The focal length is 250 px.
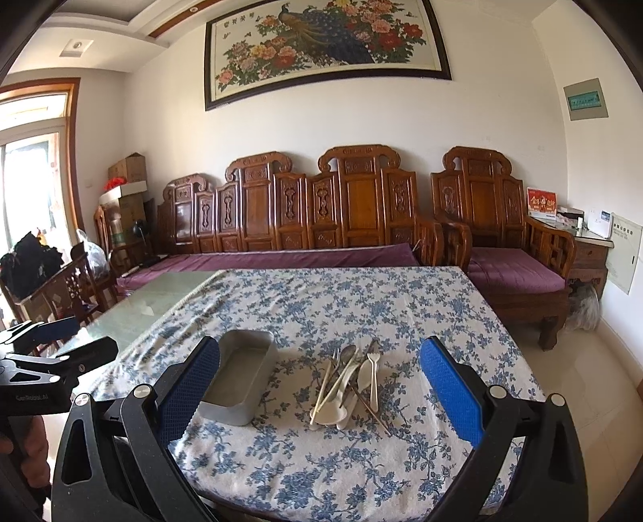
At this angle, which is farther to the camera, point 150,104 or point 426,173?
point 150,104

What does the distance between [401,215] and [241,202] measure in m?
1.090

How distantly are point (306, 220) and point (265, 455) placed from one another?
4.671ft

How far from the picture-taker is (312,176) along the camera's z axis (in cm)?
152.9

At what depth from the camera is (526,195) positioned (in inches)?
47.37

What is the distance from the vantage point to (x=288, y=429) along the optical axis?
33.1 cm

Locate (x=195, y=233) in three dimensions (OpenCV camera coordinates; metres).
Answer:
(-1.002, -0.302, 1.793)

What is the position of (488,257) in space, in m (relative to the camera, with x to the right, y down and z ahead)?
(0.909, -0.071, 1.109)

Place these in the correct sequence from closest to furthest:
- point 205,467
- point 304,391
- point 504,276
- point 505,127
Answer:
point 205,467 < point 304,391 < point 504,276 < point 505,127

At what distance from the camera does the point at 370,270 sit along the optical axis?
0.895m

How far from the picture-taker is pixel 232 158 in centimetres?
163.0

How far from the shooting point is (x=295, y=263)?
1.354m

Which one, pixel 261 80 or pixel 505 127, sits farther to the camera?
pixel 261 80

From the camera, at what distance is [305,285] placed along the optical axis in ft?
2.702

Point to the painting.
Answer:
(326, 48)

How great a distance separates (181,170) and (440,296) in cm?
209.2

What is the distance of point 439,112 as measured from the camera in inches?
48.06

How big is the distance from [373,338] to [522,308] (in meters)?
0.849
